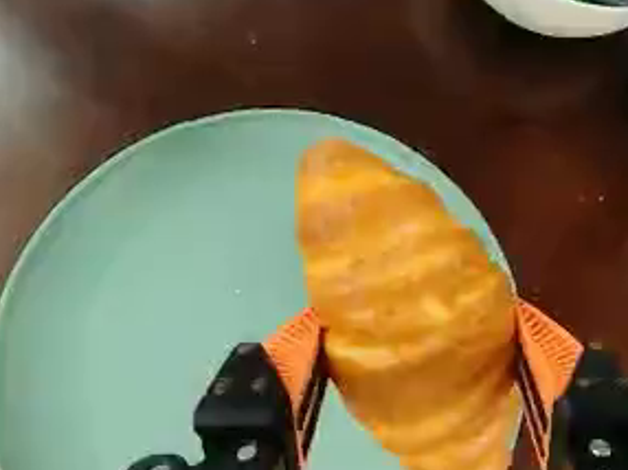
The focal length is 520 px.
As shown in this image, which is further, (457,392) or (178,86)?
(178,86)

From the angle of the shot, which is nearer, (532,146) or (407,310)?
(407,310)

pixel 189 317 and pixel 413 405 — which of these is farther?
pixel 189 317

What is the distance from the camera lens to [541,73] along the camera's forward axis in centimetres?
32.0

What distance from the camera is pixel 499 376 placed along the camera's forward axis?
0.525ft

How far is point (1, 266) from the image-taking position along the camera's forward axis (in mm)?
303

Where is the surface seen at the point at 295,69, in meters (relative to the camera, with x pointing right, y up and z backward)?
(-0.009, 0.100, -0.325)

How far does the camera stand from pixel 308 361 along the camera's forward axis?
0.534 ft

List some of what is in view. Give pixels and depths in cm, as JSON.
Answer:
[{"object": "croissant", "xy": [407, 319], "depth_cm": 15.5}, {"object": "green plate", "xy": [115, 352], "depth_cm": 28.4}]

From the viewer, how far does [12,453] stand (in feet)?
0.871

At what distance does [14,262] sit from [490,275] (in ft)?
0.821

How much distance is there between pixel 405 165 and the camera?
0.964ft

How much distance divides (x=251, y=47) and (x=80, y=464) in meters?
0.239

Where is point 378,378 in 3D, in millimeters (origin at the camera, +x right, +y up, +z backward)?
(20, -44, -159)

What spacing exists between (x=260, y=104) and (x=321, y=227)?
0.174m

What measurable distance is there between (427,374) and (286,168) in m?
0.174

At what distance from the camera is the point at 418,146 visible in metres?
0.311

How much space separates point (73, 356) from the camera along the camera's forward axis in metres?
0.282
